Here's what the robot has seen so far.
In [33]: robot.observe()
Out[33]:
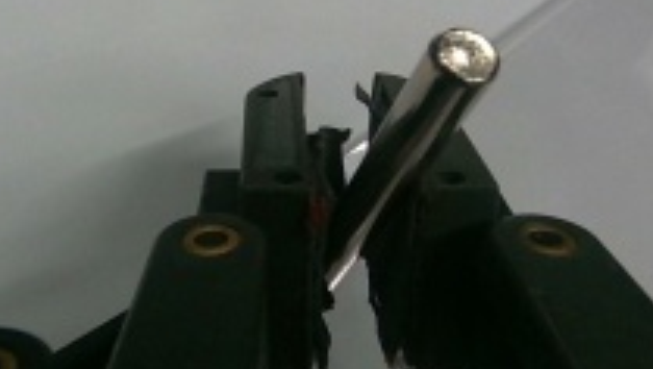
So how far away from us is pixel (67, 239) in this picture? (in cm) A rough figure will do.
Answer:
11 centimeters
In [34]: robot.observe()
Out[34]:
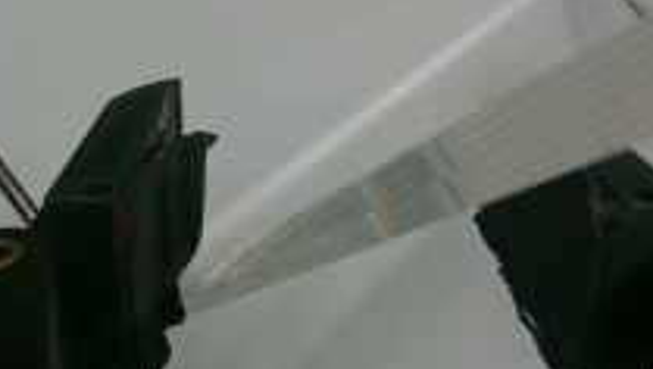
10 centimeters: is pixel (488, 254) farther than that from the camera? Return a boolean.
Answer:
True
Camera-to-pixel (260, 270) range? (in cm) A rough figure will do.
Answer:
22 centimeters
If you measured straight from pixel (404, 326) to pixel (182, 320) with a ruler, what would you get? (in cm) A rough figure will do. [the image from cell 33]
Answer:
3 centimeters
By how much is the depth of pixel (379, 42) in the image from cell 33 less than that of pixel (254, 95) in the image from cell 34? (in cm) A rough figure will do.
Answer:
12 centimeters
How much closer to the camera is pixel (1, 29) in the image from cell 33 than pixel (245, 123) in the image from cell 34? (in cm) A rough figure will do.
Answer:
14 centimeters
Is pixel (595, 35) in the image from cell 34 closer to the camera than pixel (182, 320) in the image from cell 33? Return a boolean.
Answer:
False
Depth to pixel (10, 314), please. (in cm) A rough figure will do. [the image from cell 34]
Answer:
6 centimeters
